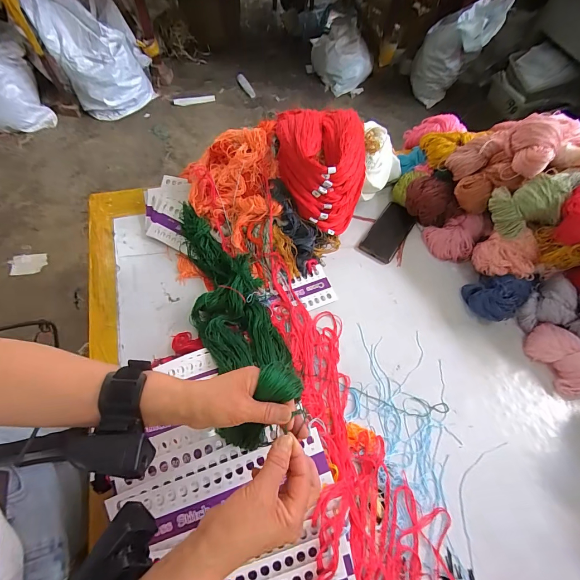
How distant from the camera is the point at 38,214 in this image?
146.4cm

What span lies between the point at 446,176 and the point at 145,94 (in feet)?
6.251

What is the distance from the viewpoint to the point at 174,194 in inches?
26.67

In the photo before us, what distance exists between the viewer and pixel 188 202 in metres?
0.650

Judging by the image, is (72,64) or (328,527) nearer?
(328,527)

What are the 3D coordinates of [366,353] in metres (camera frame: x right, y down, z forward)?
(0.140, 0.117, 0.572)

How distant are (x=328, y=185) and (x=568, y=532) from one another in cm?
66.4

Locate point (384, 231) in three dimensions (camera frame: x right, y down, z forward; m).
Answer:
(0.236, -0.147, 0.780)

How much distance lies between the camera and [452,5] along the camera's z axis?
1.802 meters

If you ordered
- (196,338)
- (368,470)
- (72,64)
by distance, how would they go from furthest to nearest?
(72,64), (196,338), (368,470)

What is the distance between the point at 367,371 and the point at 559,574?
14.28 inches

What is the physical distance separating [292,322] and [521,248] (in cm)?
45.1

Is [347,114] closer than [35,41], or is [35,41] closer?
[347,114]

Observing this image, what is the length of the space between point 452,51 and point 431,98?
0.293 metres

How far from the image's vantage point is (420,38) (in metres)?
2.109

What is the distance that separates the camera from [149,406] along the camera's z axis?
0.946 feet

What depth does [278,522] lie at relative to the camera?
0.839ft

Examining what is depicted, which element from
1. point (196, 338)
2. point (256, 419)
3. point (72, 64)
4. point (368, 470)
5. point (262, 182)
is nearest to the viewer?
point (256, 419)

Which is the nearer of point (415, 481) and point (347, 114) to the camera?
point (415, 481)

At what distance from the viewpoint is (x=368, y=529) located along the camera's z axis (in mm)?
432

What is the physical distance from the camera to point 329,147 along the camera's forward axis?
656 millimetres

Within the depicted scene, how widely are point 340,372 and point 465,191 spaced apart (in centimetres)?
45.6

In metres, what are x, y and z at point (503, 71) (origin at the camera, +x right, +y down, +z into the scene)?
(1.425, -1.455, 2.083)
